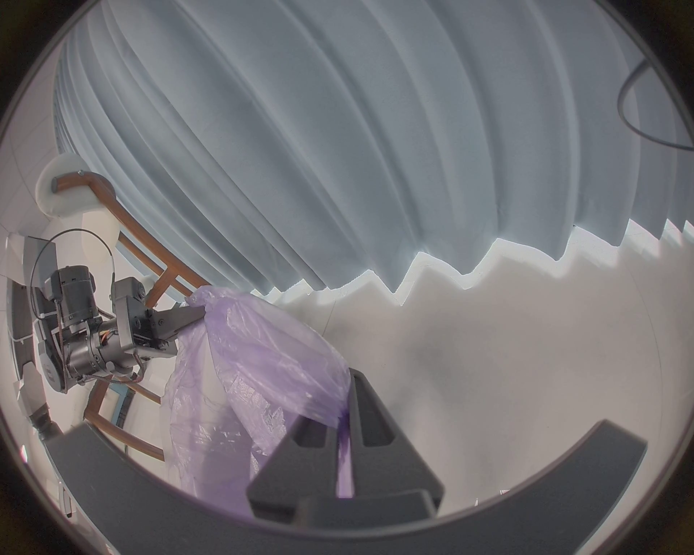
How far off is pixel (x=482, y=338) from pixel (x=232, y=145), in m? Best guess: 0.625 m.
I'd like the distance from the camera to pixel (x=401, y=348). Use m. Approximately 0.376 m.
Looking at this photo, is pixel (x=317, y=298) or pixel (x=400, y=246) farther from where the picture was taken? Pixel (x=317, y=298) is deeper.
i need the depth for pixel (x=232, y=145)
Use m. It's roughly 0.294 m from the lens.
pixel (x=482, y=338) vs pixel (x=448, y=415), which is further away Pixel (x=482, y=338), I'd say.
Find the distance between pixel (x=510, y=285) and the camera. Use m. Approximately 0.319 m.
